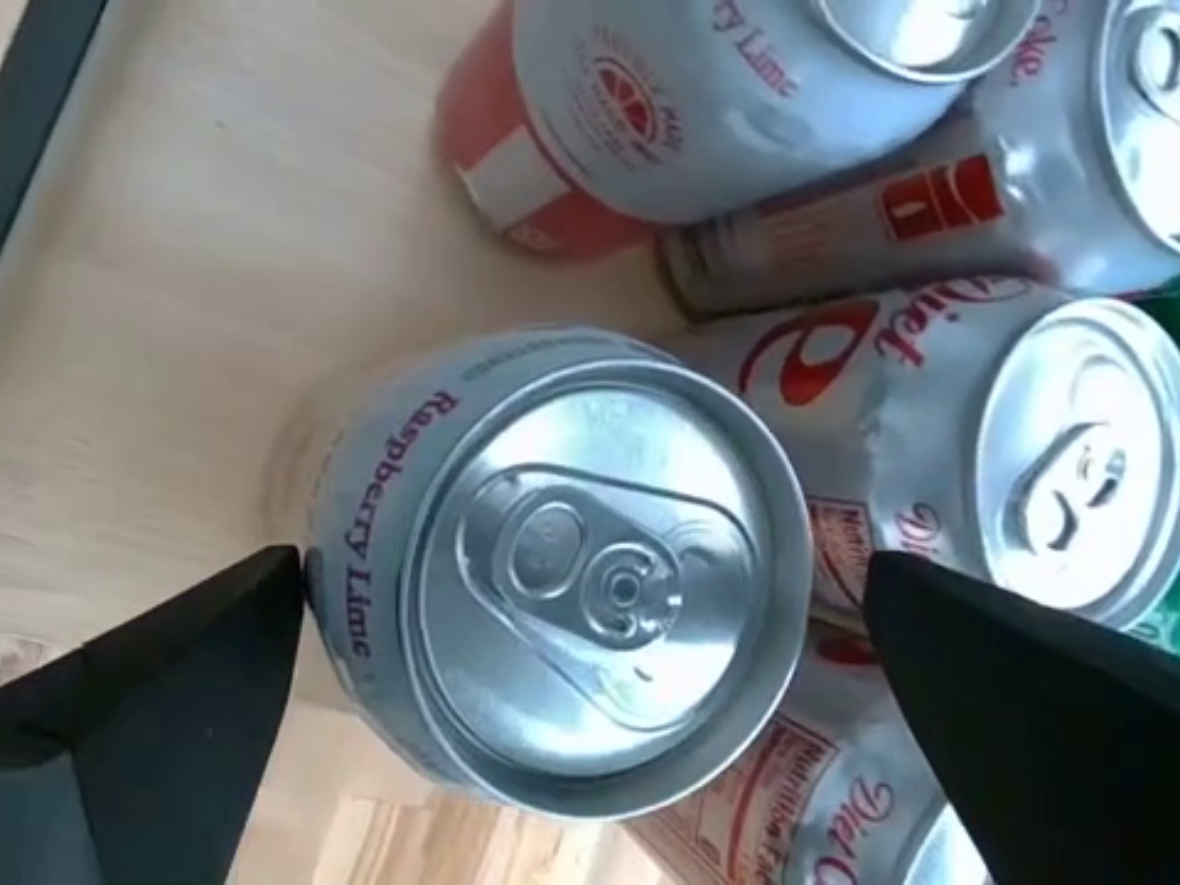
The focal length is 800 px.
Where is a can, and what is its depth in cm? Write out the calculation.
Location: (574, 578)
Endpoints: (310, 574), (810, 574)
Apparent size = 810 - 310 = 500 px
Real size ≈ 6.5 cm
Depth = focal length · real size / apparent size = 800 · 6.5 / 500 = 10.4 cm
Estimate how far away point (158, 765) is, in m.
0.070
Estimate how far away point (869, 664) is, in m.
0.142
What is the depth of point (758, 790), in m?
0.132
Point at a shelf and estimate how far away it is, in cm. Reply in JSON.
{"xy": [148, 293], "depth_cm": 18.2}
